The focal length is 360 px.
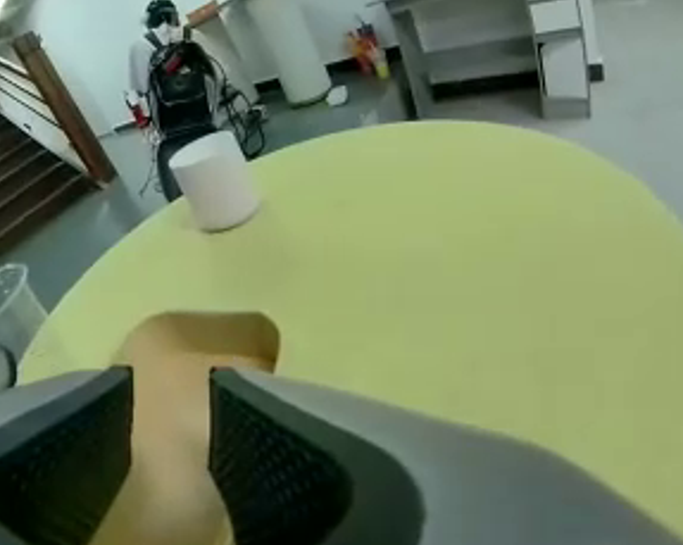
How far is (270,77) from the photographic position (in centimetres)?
239.1

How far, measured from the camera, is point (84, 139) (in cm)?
188.8

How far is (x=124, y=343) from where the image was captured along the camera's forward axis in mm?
202

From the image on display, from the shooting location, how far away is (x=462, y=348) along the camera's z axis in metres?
0.229

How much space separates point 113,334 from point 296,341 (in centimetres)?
18.1

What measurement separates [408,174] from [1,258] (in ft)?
8.110

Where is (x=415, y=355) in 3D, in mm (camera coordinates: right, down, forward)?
(44, 49, 231)

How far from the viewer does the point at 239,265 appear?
1.114 feet

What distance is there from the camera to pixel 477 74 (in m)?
1.888

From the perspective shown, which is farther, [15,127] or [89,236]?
[15,127]

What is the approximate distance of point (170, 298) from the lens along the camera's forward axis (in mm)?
324

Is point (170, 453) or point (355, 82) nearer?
point (170, 453)

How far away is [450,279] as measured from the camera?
0.884ft

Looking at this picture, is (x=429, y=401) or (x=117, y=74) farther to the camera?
(x=117, y=74)

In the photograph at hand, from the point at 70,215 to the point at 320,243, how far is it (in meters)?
2.300

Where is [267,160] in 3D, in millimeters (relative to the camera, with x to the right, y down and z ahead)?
(-98, -159, 499)

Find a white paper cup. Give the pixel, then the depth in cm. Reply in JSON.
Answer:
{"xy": [212, 182], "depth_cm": 34.6}

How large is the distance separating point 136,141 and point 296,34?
200.7cm
